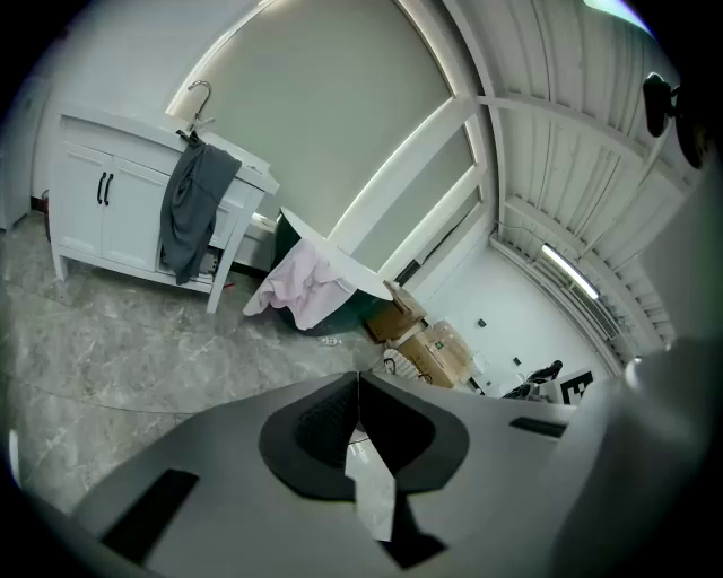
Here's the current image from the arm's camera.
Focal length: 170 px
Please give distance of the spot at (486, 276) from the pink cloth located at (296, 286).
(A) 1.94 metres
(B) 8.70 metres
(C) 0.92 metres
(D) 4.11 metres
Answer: D
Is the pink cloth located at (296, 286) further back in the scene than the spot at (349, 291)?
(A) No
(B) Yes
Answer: A
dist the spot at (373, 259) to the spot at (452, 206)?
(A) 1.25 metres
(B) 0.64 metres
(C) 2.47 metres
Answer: A
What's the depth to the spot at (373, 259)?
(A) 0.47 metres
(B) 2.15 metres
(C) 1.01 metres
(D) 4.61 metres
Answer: B
